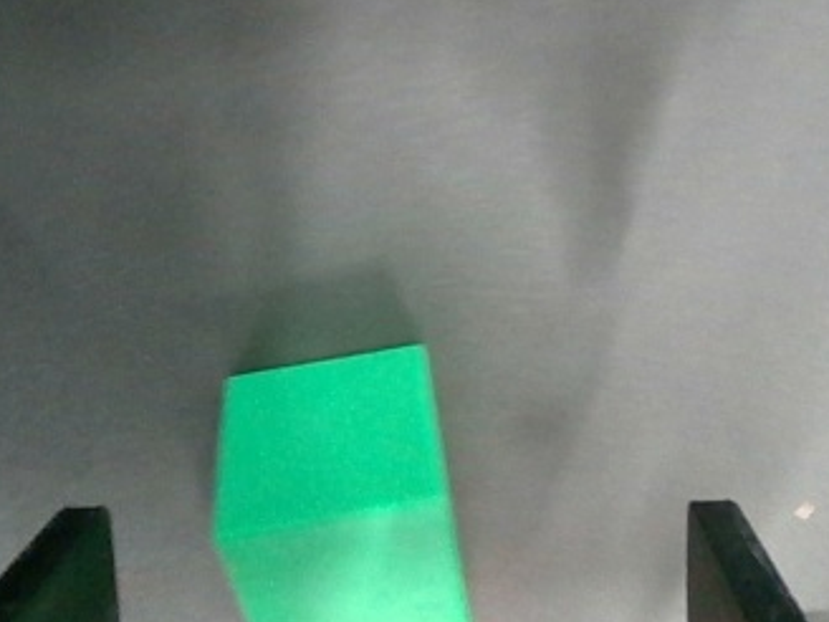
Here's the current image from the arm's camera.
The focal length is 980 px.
How far is the green cube displaced sideways from the gripper fingers (centimetres)? Return JSON. Use signs: + is right. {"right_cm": -0.9}
To aim straight at the green cube, how far up or down in the gripper's own frame should the gripper travel (centimetres)? Return JSON. Positive means down. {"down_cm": -1.4}
